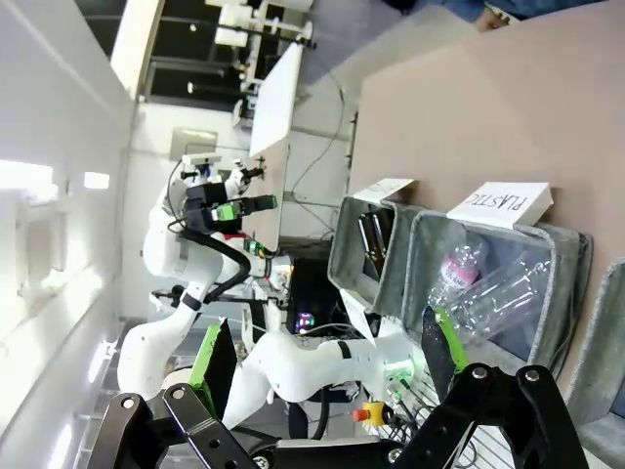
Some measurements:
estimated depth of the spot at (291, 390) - 78cm
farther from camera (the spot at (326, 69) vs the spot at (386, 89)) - The spot at (326, 69)
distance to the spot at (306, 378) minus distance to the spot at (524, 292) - 35cm
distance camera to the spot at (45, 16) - 176cm
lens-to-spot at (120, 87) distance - 420cm
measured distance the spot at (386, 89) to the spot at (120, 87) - 477cm
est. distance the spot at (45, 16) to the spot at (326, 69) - 290cm
